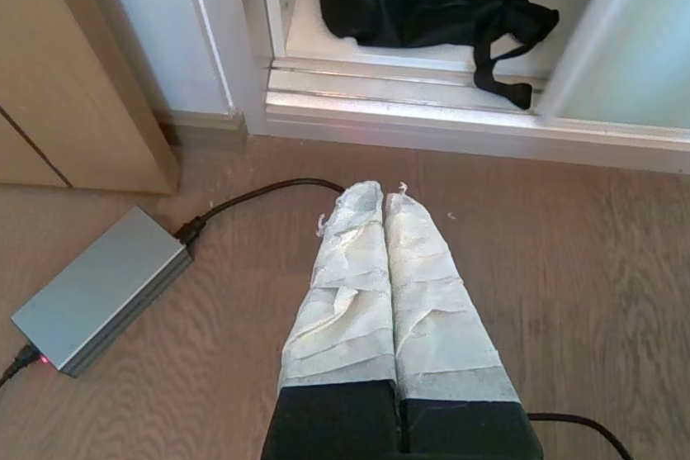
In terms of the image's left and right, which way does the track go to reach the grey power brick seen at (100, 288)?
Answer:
left
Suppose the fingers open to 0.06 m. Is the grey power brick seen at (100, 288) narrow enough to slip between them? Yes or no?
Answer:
No.
